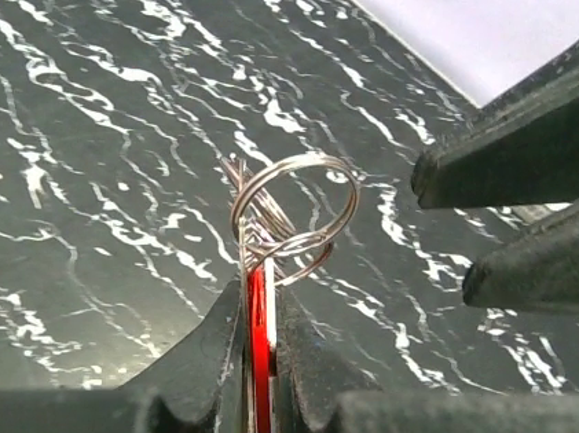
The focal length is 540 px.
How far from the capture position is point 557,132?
11.8 cm

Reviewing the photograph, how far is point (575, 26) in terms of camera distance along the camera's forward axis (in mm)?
603

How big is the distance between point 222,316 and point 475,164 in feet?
0.21

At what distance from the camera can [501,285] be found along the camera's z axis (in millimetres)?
100

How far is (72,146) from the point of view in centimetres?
42.0

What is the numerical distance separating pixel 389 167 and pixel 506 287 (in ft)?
1.49

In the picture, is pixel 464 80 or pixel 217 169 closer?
pixel 217 169

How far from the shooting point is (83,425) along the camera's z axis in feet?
0.10

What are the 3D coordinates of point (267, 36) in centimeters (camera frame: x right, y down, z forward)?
(-2.4, -19.2, 57.9)

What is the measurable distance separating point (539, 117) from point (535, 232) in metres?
0.03

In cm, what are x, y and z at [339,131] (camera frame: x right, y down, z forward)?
(4.9, -8.5, 54.3)

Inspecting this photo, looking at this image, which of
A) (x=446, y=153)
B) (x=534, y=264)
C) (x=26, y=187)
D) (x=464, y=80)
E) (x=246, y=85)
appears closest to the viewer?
(x=534, y=264)

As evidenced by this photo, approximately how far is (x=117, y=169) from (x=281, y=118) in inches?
6.74

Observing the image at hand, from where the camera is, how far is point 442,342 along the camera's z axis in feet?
1.50

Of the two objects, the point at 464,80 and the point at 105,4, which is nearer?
the point at 105,4

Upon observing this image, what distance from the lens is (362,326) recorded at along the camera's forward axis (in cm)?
43.6

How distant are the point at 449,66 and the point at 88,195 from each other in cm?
47.9

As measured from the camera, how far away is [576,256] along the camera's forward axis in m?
0.10

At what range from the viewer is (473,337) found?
1.553ft

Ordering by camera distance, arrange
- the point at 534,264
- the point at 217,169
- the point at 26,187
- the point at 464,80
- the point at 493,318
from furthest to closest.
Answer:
the point at 464,80, the point at 493,318, the point at 217,169, the point at 26,187, the point at 534,264

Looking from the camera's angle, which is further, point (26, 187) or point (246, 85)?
point (246, 85)

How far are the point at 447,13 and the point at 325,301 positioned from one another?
1.419 feet

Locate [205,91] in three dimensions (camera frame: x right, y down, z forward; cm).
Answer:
(-7.8, -11.7, 50.4)
